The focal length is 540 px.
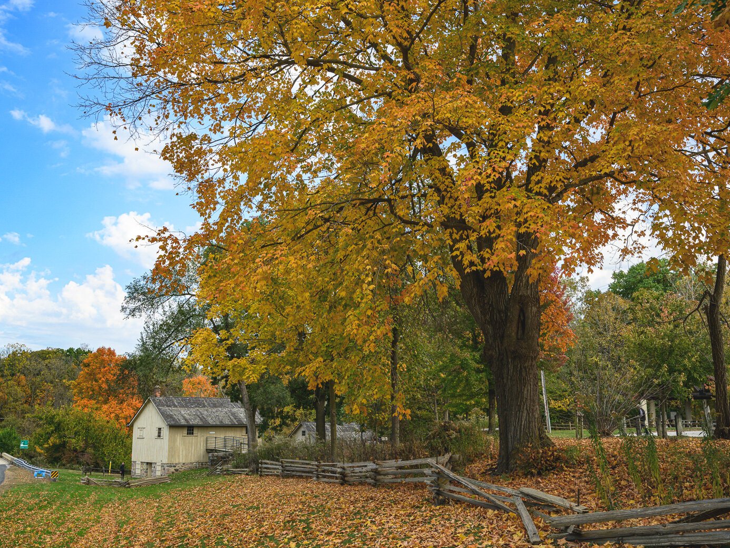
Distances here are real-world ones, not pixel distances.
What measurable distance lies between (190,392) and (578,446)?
74573mm

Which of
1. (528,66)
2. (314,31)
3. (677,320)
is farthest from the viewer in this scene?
(677,320)

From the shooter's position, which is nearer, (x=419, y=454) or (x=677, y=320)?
(x=419, y=454)

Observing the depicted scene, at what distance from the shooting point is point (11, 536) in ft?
47.0

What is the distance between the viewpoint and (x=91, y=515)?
61.1ft

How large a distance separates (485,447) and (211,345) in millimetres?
8904

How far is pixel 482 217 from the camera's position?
1040cm

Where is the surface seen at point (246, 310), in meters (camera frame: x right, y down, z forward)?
(-4.30, 1.33, 19.56)

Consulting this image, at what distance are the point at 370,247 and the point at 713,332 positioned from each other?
10.8 meters

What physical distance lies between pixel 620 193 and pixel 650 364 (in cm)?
1445

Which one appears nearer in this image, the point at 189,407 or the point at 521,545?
the point at 521,545

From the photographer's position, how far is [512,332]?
11366mm

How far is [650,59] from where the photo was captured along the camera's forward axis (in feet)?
30.1

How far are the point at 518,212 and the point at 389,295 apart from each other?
4925mm

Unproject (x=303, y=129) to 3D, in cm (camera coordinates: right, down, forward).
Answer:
(-123, -287, 1072)

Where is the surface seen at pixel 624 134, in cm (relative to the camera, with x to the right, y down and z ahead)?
(433, -233, 908)

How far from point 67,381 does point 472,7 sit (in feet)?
216

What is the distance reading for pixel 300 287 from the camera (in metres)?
11.2

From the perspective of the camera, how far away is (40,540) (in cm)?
1396

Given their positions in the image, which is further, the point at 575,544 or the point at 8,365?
the point at 8,365

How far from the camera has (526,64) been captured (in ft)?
41.4

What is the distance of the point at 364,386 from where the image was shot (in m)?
14.2

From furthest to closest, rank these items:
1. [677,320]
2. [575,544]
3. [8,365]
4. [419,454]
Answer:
[8,365]
[677,320]
[419,454]
[575,544]
